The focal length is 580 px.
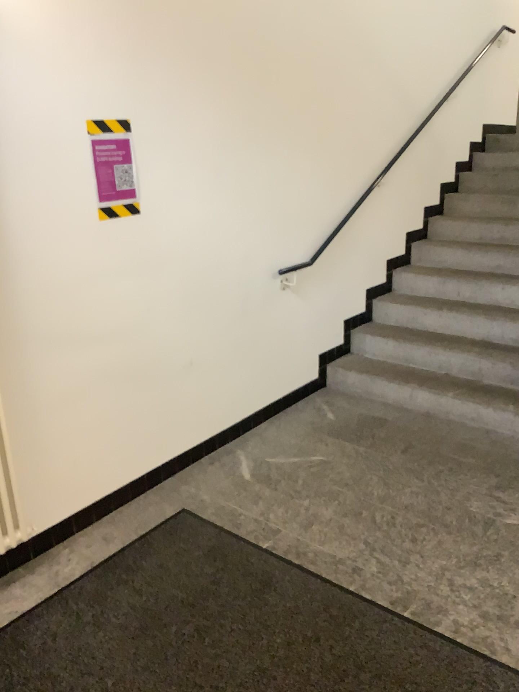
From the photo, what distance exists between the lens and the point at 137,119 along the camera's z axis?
2348 millimetres

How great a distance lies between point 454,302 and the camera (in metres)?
3.95

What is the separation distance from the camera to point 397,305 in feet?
13.5

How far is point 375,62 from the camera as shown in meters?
3.74

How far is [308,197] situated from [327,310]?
77 cm

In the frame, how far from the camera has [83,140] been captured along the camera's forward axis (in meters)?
2.18

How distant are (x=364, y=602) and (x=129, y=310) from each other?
1.47 meters

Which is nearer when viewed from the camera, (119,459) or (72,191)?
(72,191)

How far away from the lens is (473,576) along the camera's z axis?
2.13 metres

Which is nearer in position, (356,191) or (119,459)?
(119,459)

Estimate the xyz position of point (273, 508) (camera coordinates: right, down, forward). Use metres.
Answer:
(0.06, 0.75, 2.58)

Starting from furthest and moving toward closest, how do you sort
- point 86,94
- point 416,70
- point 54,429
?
1. point 416,70
2. point 54,429
3. point 86,94

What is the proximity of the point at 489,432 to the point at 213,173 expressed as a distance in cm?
200

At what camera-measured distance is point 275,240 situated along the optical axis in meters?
3.25

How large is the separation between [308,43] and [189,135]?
105cm

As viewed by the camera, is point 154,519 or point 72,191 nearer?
point 72,191

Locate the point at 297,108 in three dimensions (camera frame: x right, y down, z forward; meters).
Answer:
(0.21, -1.25, 3.16)

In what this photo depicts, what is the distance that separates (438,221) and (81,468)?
11.9ft

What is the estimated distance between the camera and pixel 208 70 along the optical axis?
261cm

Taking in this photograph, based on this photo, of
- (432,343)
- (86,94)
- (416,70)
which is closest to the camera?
(86,94)

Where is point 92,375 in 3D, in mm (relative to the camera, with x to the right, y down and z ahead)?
(-689, 155, 2404)

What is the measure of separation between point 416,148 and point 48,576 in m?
3.63

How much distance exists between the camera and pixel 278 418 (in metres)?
3.43
